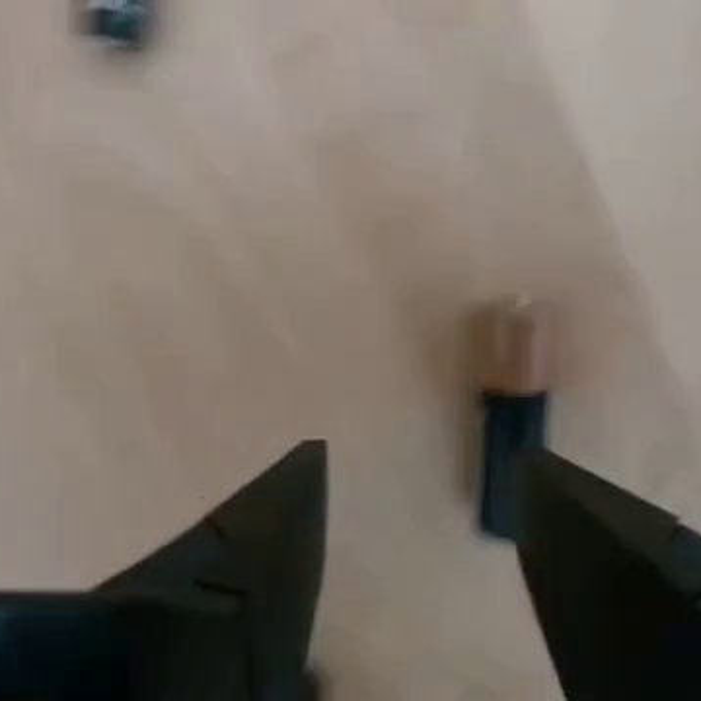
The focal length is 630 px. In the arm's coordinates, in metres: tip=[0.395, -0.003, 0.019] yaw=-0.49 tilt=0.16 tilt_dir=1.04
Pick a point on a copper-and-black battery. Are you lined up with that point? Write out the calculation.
Copper-and-black battery: pixel (505, 413)
Where the gripper would land: (416, 428)
Error right in the picture: about 0.018 m
Error up in the picture: about 0.003 m
Picture right, in the arm's axes = (cos(yaw), sin(yaw)) = (cos(-0.49), sin(-0.49)) = (0.882, -0.471)
Picture up, in the arm's axes = (-sin(yaw), cos(yaw)) = (0.471, 0.882)
Move = error right * picture right + error up * picture up = 0.018 * (0.882, -0.471) + 0.003 * (0.471, 0.882) = (0.017, -0.006) m
Goal = tip + move = (0.395, -0.003) + (0.017, -0.006) = (0.412, -0.009) m
Distance to move = sqrt(0.017^2 + (-0.006)^2) = 0.018 m
Lined up (within 0.02 m)? 0.018 < 0.02, so yes
